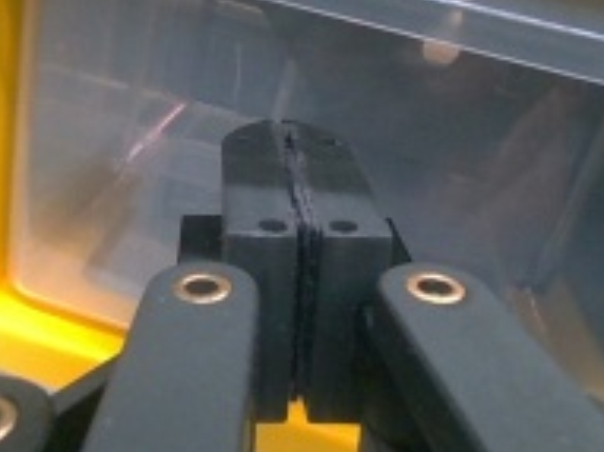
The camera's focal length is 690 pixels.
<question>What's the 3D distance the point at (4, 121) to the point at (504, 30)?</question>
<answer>3.3 in</answer>
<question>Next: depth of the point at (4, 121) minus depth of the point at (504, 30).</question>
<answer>1.1 in</answer>
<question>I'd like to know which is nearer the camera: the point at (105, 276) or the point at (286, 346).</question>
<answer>The point at (286, 346)</answer>
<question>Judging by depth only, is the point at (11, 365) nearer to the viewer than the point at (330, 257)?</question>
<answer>No</answer>
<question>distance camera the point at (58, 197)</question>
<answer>4.9 in</answer>
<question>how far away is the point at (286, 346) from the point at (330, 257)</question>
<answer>0.5 in</answer>
